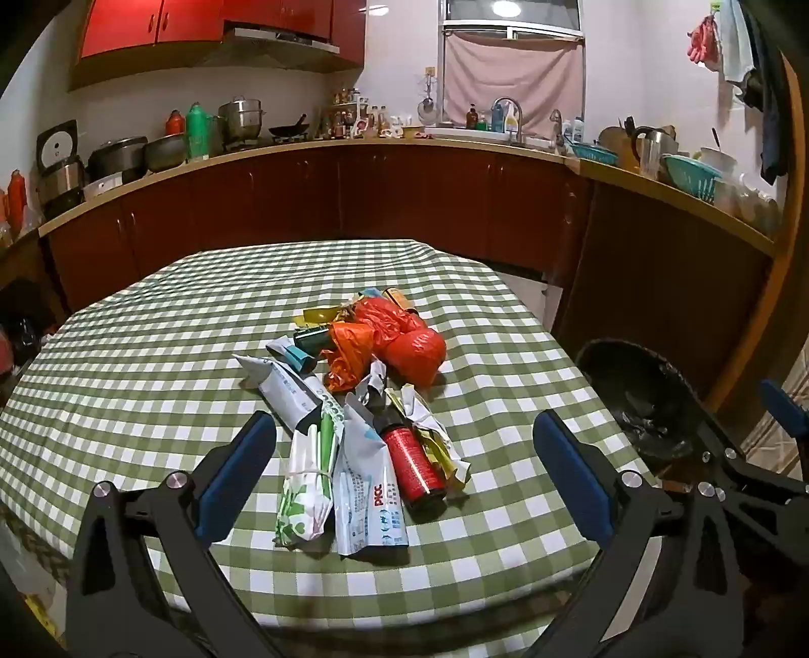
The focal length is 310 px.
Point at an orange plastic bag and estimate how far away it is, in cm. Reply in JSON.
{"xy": [349, 359], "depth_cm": 24.4}
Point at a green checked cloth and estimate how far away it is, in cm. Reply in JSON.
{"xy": [147, 421], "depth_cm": 20.4}
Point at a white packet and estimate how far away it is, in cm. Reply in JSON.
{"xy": [369, 517], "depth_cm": 14.6}
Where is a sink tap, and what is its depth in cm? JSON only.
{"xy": [509, 99], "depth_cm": 167.4}
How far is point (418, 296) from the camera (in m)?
0.382
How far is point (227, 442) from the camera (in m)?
0.203
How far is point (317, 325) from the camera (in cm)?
31.0
